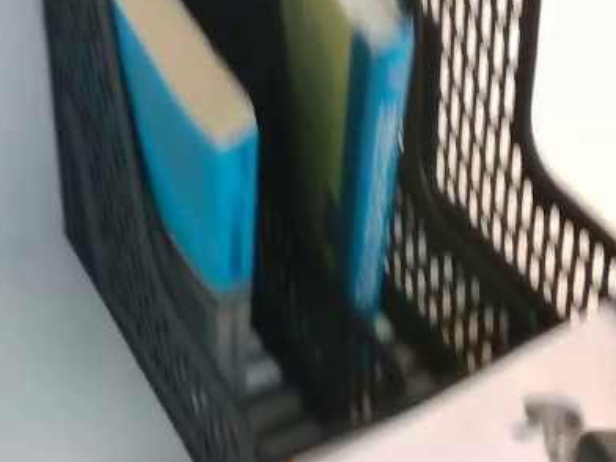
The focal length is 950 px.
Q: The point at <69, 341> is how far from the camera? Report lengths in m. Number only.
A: 0.599
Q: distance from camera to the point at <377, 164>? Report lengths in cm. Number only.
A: 43.9
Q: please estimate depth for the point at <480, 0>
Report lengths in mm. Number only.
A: 557
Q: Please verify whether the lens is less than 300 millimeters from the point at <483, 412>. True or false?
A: false
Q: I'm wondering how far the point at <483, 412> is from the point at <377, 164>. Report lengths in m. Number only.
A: 0.133
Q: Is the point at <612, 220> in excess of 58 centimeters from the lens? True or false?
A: true
